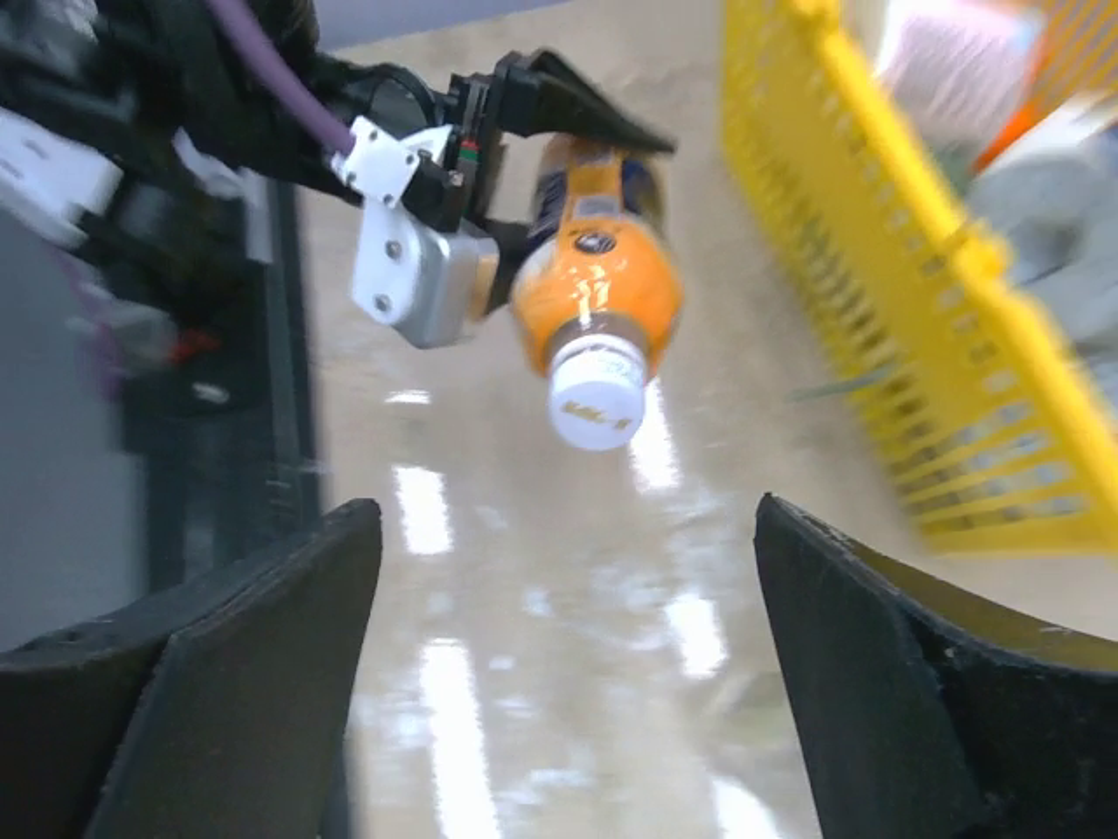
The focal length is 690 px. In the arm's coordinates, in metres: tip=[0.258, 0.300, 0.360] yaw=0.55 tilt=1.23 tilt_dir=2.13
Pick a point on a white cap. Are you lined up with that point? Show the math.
White cap: pixel (596, 401)
Going straight down, the gripper lands at: (579, 628)
Error right in the image ≈ 0.007 m
Error up in the image ≈ 0.045 m
Image right, in the arm's axes = (cos(yaw), sin(yaw)) = (cos(0.55), sin(0.55)) = (0.853, 0.523)
Image up, in the arm's axes = (-sin(yaw), cos(yaw)) = (-0.523, 0.853)
Move = error right × image right + error up × image up = 0.007 × (0.853, 0.523) + 0.045 × (-0.523, 0.853) = (-0.018, 0.042) m
Target = tip + move = (0.258, 0.300) + (-0.018, 0.042) = (0.240, 0.342) m
Length of the move = √((-0.018)² + 0.042²) = 0.046 m
Lined up (within 0.02 m)? 0.046 ≥ 0.02, so no
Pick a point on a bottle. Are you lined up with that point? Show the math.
Bottle: pixel (596, 301)
Going straight down, the gripper lands at: (579, 628)
Error right in the image ≈ 0.008 m
Error up in the image ≈ 0.083 m
Image right, in the arm's axes = (cos(yaw), sin(yaw)) = (cos(0.55), sin(0.55)) = (0.853, 0.523)
Image up, in the arm's axes = (-sin(yaw), cos(yaw)) = (-0.523, 0.853)
Move = error right × image right + error up × image up = 0.008 × (0.853, 0.523) + 0.083 × (-0.523, 0.853) = (-0.037, 0.075) m
Target = tip + move = (0.258, 0.300) + (-0.037, 0.075) = (0.221, 0.375) m
Length of the move = √((-0.037)² + 0.075²) = 0.084 m
Lined up (within 0.02 m)? 0.084 ≥ 0.02, so no
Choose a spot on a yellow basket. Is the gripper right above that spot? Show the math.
Yellow basket: pixel (980, 415)
Going straight down, the gripper lands at: (579, 628)
Error right in the image ≈ 0.200 m
Error up in the image ≈ 0.089 m
Image right, in the arm's axes = (cos(yaw), sin(yaw)) = (cos(0.55), sin(0.55)) = (0.853, 0.523)
Image up, in the arm's axes = (-sin(yaw), cos(yaw)) = (-0.523, 0.853)
Move = error right × image right + error up × image up = 0.200 × (0.853, 0.523) + 0.089 × (-0.523, 0.853) = (0.124, 0.181) m
Target = tip + move = (0.258, 0.300) + (0.124, 0.181) = (0.382, 0.481) m
Length of the move = √(0.124² + 0.181²) = 0.219 m
Lined up (within 0.02 m)? 0.219 ≥ 0.02, so no
